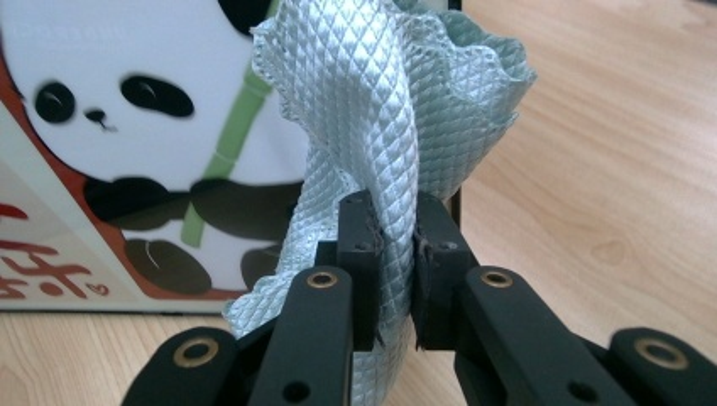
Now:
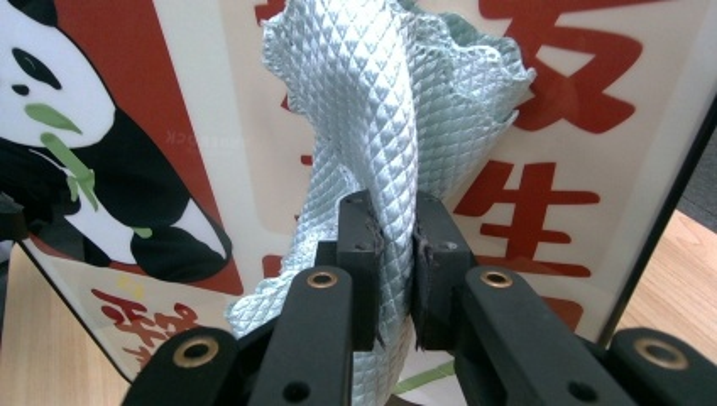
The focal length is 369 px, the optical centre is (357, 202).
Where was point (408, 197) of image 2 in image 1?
moved
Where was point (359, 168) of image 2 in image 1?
moved
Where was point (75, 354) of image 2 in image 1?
out of view
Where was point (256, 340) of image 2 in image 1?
on the gripper
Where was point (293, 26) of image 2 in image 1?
moved
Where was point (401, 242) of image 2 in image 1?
moved
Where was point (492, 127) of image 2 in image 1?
moved
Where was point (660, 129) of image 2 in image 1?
out of view
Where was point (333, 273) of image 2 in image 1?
on the gripper
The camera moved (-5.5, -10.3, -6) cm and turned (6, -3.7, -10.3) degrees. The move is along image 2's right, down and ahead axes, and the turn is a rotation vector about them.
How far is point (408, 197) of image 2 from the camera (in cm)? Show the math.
In image 1: it moved, so can't triangulate
Depth by eye ≈ 8.2 cm
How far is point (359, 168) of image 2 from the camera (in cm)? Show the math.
In image 1: it moved, so can't triangulate
Depth by eye ≈ 9.1 cm
